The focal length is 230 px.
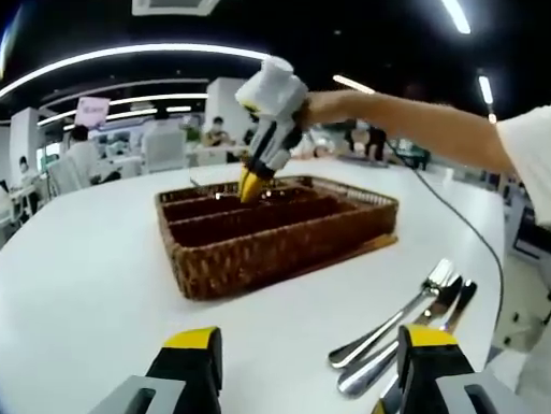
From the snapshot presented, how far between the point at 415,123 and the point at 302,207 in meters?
0.208

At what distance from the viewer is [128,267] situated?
9.18 inches

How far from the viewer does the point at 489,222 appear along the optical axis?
0.433 meters

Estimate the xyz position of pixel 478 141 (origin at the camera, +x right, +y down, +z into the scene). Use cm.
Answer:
(27.8, -10.5, 21.5)

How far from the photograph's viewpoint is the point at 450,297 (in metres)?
0.175

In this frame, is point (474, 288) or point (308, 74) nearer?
point (474, 288)

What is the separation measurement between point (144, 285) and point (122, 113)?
5.427 m

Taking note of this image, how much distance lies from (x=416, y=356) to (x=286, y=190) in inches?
14.57

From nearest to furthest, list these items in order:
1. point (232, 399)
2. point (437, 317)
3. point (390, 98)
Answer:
point (232, 399)
point (437, 317)
point (390, 98)

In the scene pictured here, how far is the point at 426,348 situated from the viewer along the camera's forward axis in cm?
6.5

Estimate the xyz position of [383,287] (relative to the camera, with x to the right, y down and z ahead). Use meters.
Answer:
(0.112, 0.082, 0.206)

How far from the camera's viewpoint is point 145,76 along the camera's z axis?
11.899 feet

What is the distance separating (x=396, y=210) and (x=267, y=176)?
0.216m

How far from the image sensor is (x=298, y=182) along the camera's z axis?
0.525m

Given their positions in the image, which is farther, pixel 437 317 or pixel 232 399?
pixel 437 317

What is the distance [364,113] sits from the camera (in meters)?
0.284

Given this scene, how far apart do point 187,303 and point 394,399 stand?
0.604 ft

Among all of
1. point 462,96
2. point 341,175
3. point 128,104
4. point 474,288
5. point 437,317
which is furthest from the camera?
point 128,104

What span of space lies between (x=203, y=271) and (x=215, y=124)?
4026mm

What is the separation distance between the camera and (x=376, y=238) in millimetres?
314

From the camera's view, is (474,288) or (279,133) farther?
(279,133)

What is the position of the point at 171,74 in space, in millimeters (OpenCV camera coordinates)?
(-2192, -2759, 3771)

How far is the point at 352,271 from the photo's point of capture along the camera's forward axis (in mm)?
239
